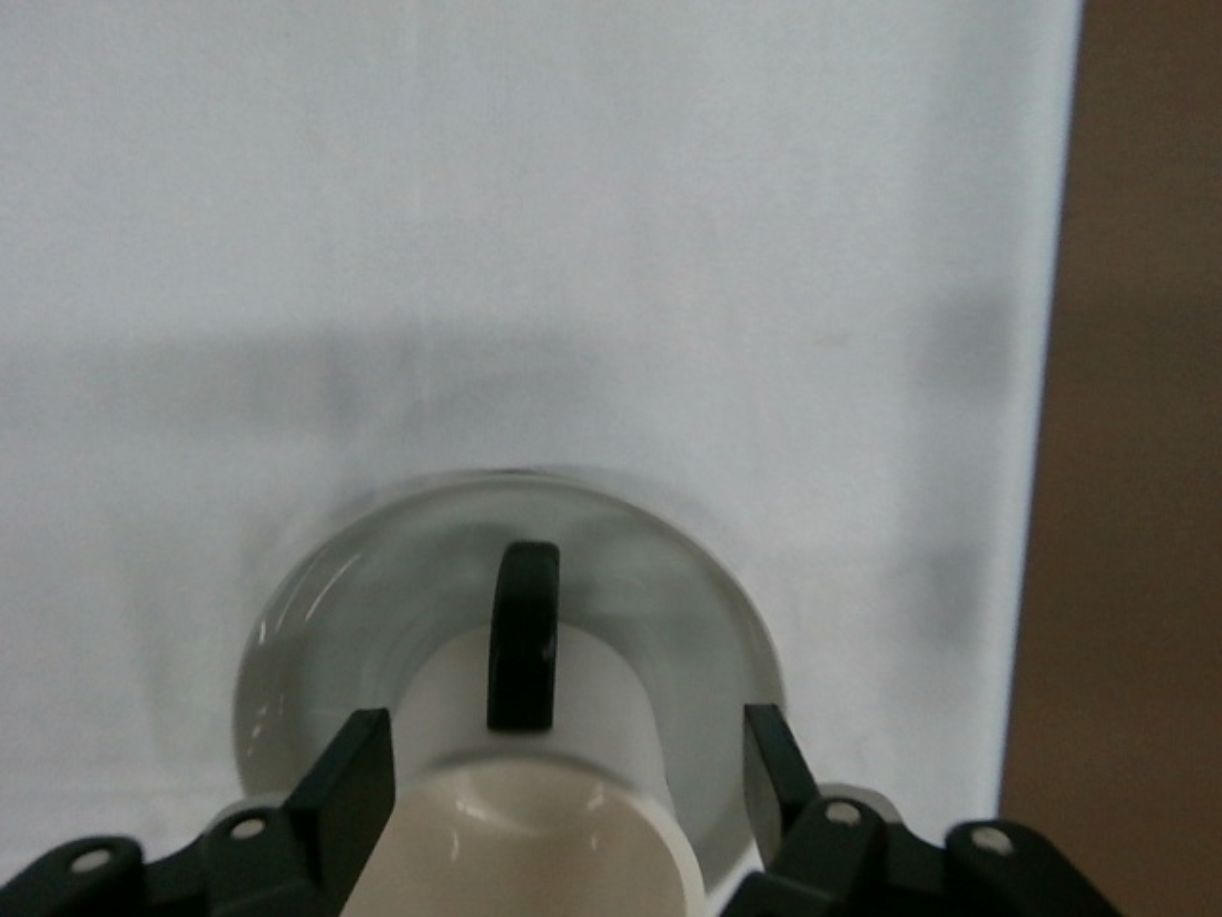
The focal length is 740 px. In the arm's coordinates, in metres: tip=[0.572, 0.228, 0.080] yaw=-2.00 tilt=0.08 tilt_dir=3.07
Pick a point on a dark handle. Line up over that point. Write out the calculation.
Dark handle: at (524, 631)
Going straight down, the gripper lands at: (573, 596)
Error right in the picture ≈ -0.010 m
Error up in the picture ≈ 0.013 m, after correcting for the viewing angle (in raw pixels, the point is below the landing spot)
Picture right, in the arm's axes = (cos(yaw), sin(yaw)) = (cos(-2.00), sin(-2.00)) = (-0.416, -0.909)
Picture up, in the arm's axes = (-sin(yaw), cos(yaw)) = (0.909, -0.416)
Move = error right * picture right + error up * picture up = -0.010 * (-0.416, -0.909) + 0.013 * (0.909, -0.416) = (0.016, 0.004) m
Target = tip + move = (0.572, 0.228) + (0.016, 0.004) = (0.588, 0.232) m
Length of the move = sqrt(0.016^2 + 0.004^2) = 0.016 m
Lined up to begin with (within 0.02 m)? 0.016 < 0.02, so yes
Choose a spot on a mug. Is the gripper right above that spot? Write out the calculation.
Mug: at (556, 812)
Going straight down, the gripper lands at: (573, 596)
Error right in the picture ≈ -0.005 m
Error up in the picture ≈ -0.047 m
Picture right, in the arm's axes = (cos(yaw), sin(yaw)) = (cos(-2.00), sin(-2.00)) = (-0.416, -0.909)
Picture up, in the arm's axes = (-sin(yaw), cos(yaw)) = (0.909, -0.416)
Move = error right * picture right + error up * picture up = -0.005 * (-0.416, -0.909) + (-0.047) * (0.909, -0.416) = (-0.041, 0.024) m
Target = tip + move = (0.572, 0.228) + (-0.041, 0.024) = (0.531, 0.252) m
Length of the move = sqrt((-0.041)^2 + 0.024^2) = 0.048 m
Lined up (within 0.02 m)? 0.048 >= 0.02, so no
